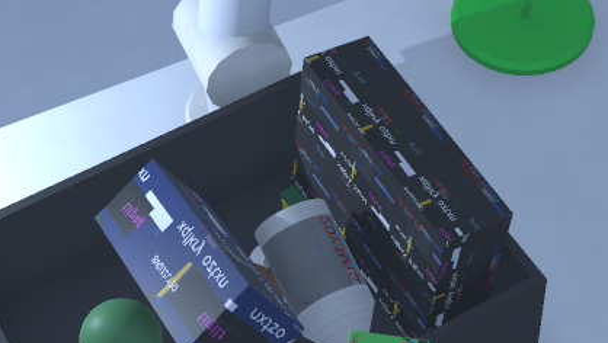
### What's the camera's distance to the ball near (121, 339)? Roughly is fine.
About 113 centimetres.

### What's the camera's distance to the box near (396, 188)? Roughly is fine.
About 112 centimetres.

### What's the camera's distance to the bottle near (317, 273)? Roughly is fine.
About 114 centimetres.

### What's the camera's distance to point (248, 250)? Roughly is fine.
About 131 centimetres.

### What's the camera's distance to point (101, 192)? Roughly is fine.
About 124 centimetres.

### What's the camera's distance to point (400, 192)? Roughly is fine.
About 111 centimetres.

